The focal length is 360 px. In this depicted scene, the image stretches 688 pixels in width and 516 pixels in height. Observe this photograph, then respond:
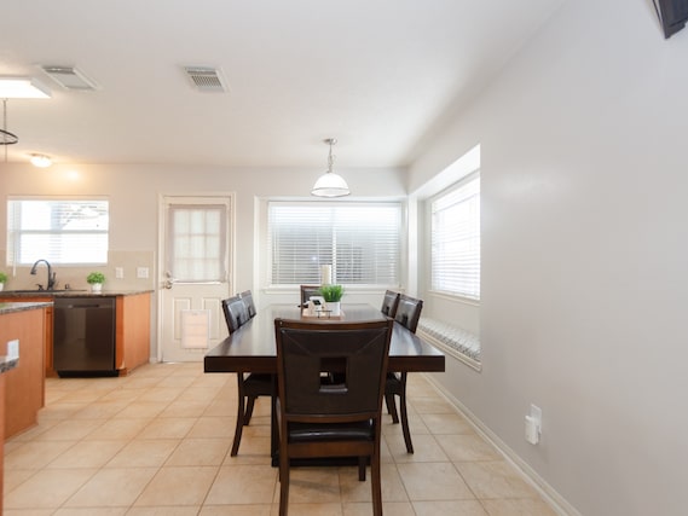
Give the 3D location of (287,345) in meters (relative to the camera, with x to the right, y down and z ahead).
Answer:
(-0.23, 0.35, 1.44)

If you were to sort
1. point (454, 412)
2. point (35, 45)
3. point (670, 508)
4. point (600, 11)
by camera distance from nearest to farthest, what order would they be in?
1. point (670, 508)
2. point (600, 11)
3. point (35, 45)
4. point (454, 412)

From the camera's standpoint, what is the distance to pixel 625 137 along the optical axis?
1412mm

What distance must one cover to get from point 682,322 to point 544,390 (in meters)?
0.83

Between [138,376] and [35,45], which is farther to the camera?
[138,376]

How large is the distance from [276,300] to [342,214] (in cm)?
142

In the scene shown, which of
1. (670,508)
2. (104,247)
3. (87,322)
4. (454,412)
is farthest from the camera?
(104,247)

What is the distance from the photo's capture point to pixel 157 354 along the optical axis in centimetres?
429

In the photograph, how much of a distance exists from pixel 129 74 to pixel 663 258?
2.94 m

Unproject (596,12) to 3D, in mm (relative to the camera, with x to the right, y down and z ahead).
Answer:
(1057, -1031, 1547)

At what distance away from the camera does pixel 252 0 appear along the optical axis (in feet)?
5.46

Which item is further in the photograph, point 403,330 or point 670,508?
point 403,330

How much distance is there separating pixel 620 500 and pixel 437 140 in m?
2.93

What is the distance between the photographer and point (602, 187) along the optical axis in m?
1.51

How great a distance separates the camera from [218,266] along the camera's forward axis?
174 inches

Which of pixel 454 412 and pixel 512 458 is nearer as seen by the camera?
pixel 512 458

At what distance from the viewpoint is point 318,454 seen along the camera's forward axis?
1523 mm

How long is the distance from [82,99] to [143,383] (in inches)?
104

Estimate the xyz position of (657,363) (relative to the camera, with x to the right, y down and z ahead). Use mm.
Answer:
(1078, 363, 1283)

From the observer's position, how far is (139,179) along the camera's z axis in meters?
4.31

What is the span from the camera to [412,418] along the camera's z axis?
2.82 m

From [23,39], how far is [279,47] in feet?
4.59

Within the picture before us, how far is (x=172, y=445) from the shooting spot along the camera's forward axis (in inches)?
91.2
